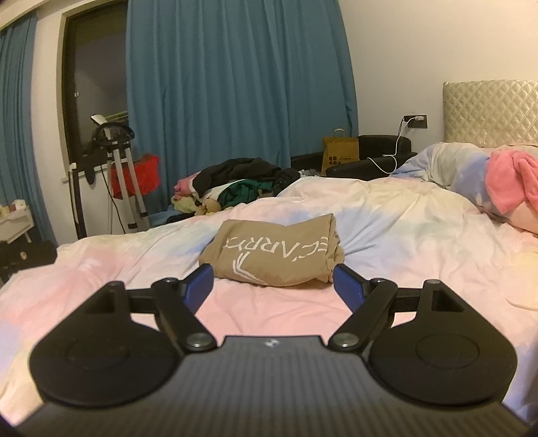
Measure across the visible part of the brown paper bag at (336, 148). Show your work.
Real size ≈ 27.7 cm
Edges: (322, 154), (358, 140)
Size in pixels = √((358 − 322)² + (154 − 140)²) = 39 px
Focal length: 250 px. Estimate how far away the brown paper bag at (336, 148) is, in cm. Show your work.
Depth = focal length × real size / size in pixels = 250 × 27.7 / 39 = 177.6 cm
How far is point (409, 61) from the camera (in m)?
1.235
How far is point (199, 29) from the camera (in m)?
1.415
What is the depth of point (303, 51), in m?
1.690
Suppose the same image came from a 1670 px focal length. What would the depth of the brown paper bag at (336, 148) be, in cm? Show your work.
Depth = focal length × real size / size in pixels = 1670 × 27.7 / 39 = 1186.1 cm
